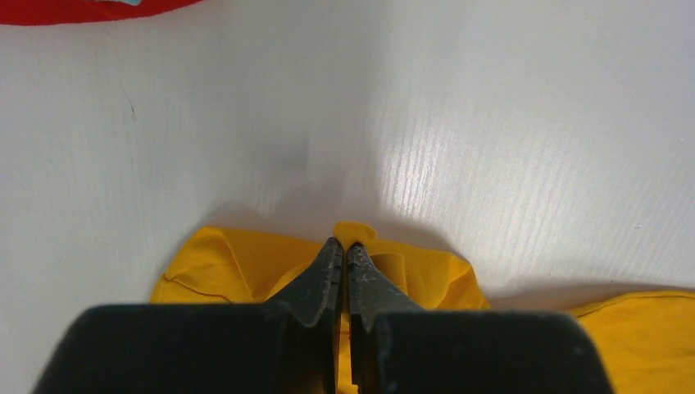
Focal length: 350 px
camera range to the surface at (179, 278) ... 19.5 centimetres
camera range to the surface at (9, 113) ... 16.9 centimetres
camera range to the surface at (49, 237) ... 19.3 centimetres
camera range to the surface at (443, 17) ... 15.2 centimetres
